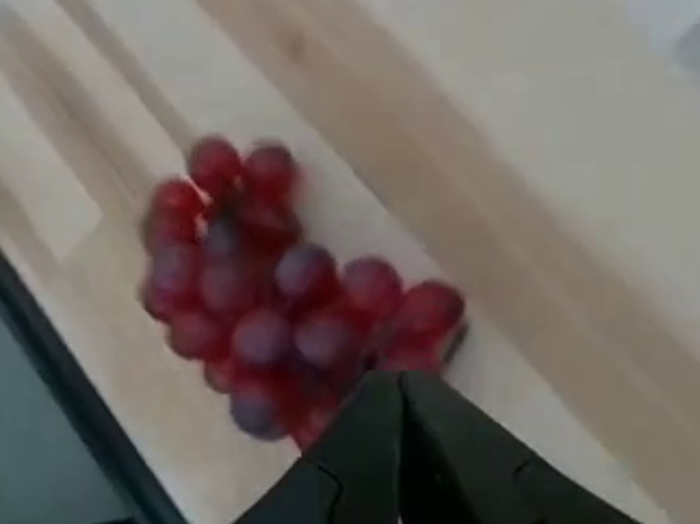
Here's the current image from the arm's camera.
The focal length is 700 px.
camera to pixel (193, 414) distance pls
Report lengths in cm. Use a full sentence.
The estimated depth of pixel (193, 414) from the camera is 26.3 centimetres.
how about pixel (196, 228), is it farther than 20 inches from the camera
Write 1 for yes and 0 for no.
0
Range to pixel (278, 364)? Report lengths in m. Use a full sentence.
From the lens, pixel (278, 364) is about 0.201 metres away.
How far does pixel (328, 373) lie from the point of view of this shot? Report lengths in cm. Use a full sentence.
The depth of pixel (328, 373) is 19.9 centimetres.
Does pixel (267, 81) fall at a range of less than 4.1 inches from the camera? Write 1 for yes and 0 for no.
0
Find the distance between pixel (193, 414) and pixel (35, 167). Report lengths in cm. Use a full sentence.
The segment joining pixel (193, 414) and pixel (35, 167) has a length of 12.8 centimetres.
